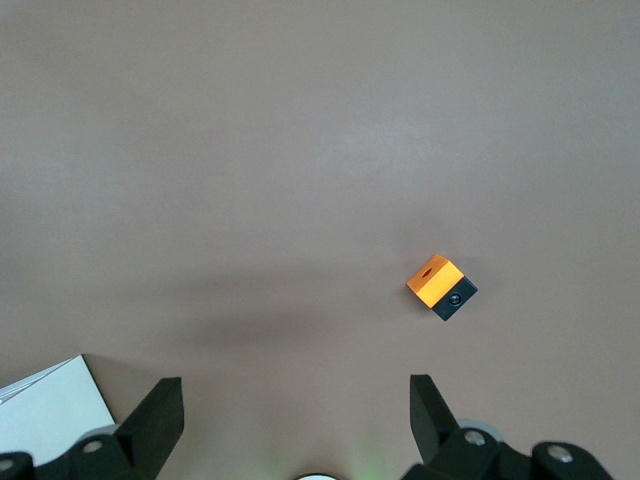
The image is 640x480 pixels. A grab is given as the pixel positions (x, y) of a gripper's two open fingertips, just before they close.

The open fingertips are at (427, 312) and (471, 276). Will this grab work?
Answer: Yes

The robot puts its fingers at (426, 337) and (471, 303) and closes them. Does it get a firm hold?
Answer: No

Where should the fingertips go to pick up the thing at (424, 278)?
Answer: [[425, 309], [456, 263]]

